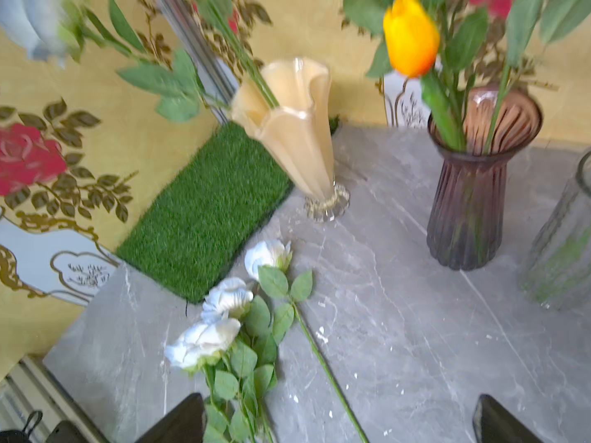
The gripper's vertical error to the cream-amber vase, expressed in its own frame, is 0.057 metres up.
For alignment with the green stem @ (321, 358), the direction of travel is left.
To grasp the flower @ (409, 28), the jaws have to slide right.
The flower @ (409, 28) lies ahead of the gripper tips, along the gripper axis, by 0.151 metres.
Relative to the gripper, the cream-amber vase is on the left.
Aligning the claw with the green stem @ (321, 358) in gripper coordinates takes 0.020 metres left and 0.221 metres down.
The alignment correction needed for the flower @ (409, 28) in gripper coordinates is 0.045 metres right and 0.125 metres up.
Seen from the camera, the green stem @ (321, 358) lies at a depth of 0.399 metres.
